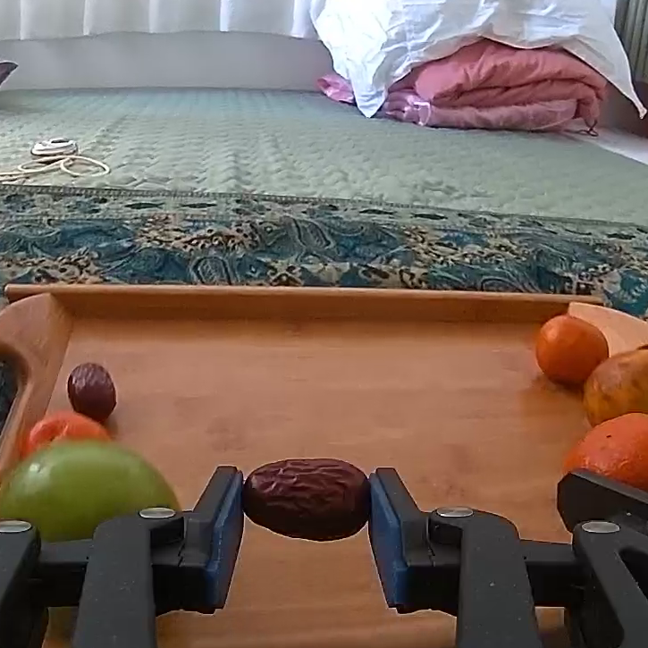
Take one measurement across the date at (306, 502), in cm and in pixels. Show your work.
Physical size ~ 1.8 cm
Endpoints: (306, 458), (306, 539)
Size in the image = 539 - 458 = 81 px
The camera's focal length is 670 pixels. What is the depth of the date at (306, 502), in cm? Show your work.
Distance = focal length * physical size / size in the image = 670 * 1.8 / 81 = 14.9 cm
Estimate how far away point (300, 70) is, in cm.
164.9
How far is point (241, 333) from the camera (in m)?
0.369
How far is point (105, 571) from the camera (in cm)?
8.1
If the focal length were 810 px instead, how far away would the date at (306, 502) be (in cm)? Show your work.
Distance = focal length * physical size / size in the image = 810 * 1.8 / 81 = 18.0 cm
